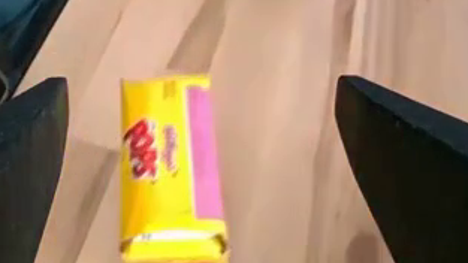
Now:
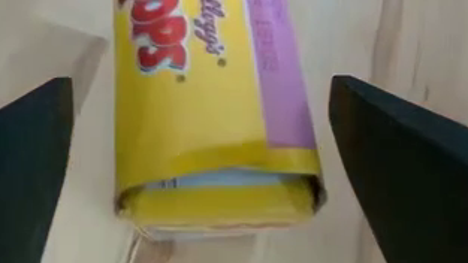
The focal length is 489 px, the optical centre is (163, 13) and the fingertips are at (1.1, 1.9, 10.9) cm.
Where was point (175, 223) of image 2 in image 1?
[151, 261]
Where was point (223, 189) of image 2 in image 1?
[174, 241]
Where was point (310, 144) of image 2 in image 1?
[220, 218]
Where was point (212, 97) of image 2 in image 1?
[169, 193]
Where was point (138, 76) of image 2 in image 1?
[132, 181]
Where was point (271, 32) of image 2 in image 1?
[204, 156]
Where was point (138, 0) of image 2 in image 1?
[133, 139]
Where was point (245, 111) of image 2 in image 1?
[185, 200]
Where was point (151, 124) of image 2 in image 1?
[138, 207]
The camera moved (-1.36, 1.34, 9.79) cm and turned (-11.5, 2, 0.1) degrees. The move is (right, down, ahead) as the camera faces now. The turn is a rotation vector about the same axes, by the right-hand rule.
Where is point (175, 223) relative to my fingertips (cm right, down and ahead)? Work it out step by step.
Match in image 1: (151, 261)
Lens distortion: small
With the camera's turn undone = (151, 261) rotated by (11.5, -2, -0.1) degrees = (136, 148)
Disparity in y = 148 − 223 = -75 px
Pixels from centre = 148 − 13 = 135 px
Depth = (focal length × move down − pixels from centre × move ahead) / disparity = (489 × 1.34 − 135 × 9.79) / (-75) = (655.26 − 1321.65) / (-75) = -666.39 / (-75) = 8.9 cm
Right of the camera = (x − centre x) × depth / focal length = (175 − 163) × 8.9 / 489 = 0.2 cm
Down from the camera = (y − centre y) × depth / focal length = (223 − 13) × 8.9 / 489 = 3.8 cm
Offset = (right, down, depth) − fingertips = (0.2, 3.8, 8.9) − (1.1, 1.9, 10.9) = (-0.9, 1.9, -2.0) cm
Between the fingers? maybe
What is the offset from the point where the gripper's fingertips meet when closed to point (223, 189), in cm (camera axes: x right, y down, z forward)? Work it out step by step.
Match in image 1: (174, 241)
Lens distortion: small
With the camera's turn undone = (174, 241) rotated by (11.5, -2, -0.1) degrees = (157, 130)
Disparity in x = 157 − 223 = -66 px
Pixels from centre = 157 − 163 = -6 px
Depth = (focal length × move right − pixels from centre × move ahead) / disparity = (489 × (-1.36) − (-6) × 9.79) / (-66) = (-665.04 − (-58.74)) / (-66) = -606.3 / (-66) = 9.2 cm
Right of the camera = (x − centre x) × depth / focal length = (223 − 163) × 9.2 / 489 = 1.1 cm
Down from the camera = (y − centre y) × depth / focal length = (189 − 13) × 9.2 / 489 = 3.3 cm
Offset = (right, down, depth) − fingertips = (1.1, 3.3, 9.2) − (1.1, 1.9, 10.9) = (0.0, 1.4, -1.7) cm
Between the fingers? yes
